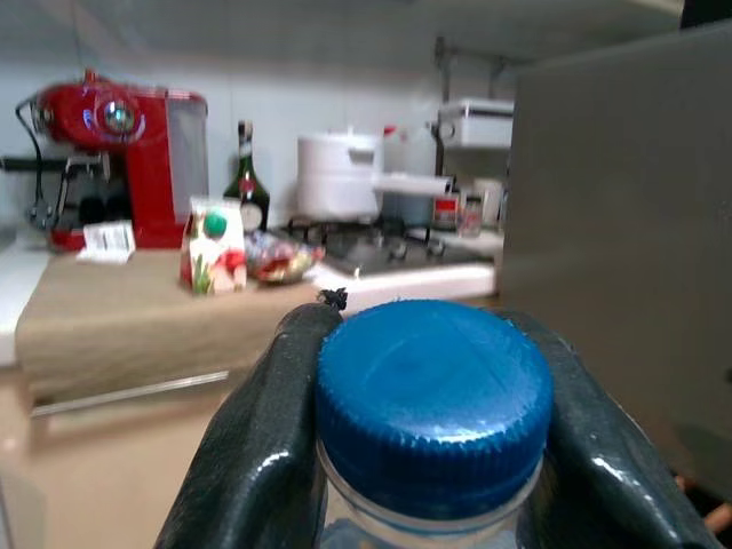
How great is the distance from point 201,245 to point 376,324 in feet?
1.808

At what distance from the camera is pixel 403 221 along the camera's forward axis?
106.2 cm

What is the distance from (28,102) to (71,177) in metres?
0.155

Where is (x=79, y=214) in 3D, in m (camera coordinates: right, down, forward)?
(-0.560, -0.117, 0.899)

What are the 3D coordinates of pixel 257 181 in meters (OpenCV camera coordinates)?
(-0.239, -0.202, 1.005)

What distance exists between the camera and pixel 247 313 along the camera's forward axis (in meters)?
0.566

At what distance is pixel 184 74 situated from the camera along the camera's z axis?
981 mm

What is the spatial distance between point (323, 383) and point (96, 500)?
641 millimetres

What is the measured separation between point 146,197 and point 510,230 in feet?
2.012

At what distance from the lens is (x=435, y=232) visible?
1.117m

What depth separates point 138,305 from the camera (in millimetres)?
546

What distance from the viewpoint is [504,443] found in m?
0.056

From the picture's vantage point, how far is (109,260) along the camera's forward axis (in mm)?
752

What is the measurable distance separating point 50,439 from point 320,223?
616 mm

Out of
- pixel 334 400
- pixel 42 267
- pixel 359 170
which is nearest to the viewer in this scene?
pixel 334 400

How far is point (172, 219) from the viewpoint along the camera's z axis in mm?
833

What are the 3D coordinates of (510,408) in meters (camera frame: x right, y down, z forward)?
(0.018, 0.017, 0.059)

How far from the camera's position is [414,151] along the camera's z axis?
1.084 m

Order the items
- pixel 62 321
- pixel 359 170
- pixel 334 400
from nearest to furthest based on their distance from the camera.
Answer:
pixel 334 400 → pixel 62 321 → pixel 359 170

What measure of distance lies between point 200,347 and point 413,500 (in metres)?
0.535

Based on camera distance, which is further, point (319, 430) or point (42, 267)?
point (42, 267)

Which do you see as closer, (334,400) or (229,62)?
(334,400)

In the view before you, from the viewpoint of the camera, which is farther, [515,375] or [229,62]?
[229,62]
